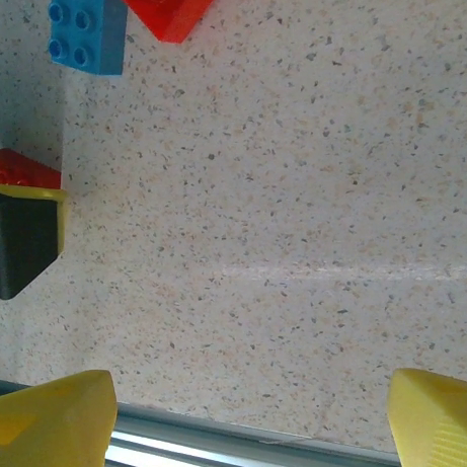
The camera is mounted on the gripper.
After going 30 centimetres forward, am I still short of the blue brick at (x=88, y=22)? Yes or no?
Answer: no
Tell me how far into the scene the red lego at (x=169, y=15) sits, measured from the camera.
Answer: 17.2 centimetres or so.
hmm, the small red plastic brick at (x=3, y=166)... left of my hand or right?
Answer: Looks like left.
With respect to the gripper, is the blue brick at (x=88, y=22) located on the left or on the right?
Answer: Left!
would 40 centimetres of forward travel leave the gripper short of the small red plastic brick at (x=3, y=166)
Yes or no?
Answer: no
